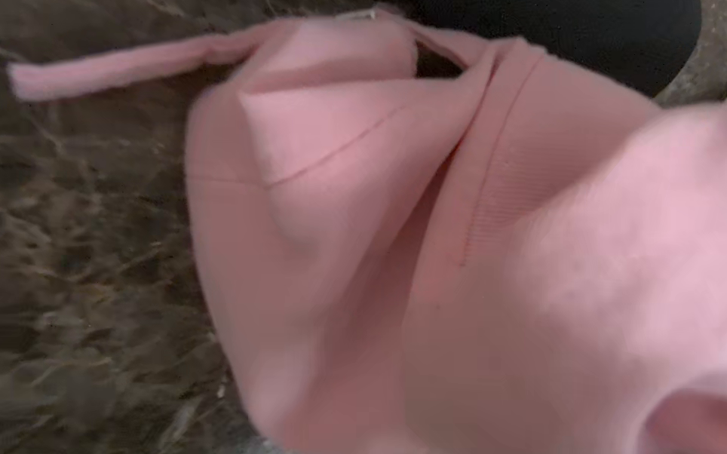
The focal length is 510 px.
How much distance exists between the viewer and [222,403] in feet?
0.456

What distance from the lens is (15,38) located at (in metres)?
0.130

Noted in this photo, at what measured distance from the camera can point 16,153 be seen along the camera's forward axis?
0.128m

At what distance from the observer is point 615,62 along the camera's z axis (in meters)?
0.188

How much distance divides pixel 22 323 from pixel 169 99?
5.9cm

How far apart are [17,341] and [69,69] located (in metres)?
0.059

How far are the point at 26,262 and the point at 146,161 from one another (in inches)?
1.29

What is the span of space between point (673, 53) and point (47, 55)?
21.8 centimetres

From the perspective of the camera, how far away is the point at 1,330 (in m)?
0.124

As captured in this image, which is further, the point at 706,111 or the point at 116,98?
the point at 116,98

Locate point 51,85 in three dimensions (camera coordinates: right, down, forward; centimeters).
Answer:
(-7.0, -3.0, 13.1)

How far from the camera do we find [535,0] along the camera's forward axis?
0.172 metres

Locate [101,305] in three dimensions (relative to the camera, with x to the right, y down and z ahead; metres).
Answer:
(-0.060, 0.018, 0.131)

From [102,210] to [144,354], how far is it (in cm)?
3.4

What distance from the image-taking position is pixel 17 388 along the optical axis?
0.406 feet

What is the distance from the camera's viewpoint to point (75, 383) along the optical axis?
0.128 metres

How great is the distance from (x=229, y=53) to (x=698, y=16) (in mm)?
206

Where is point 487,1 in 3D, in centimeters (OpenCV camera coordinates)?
(4.3, -7.0, 16.7)

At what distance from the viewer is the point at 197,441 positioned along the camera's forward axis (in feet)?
0.446
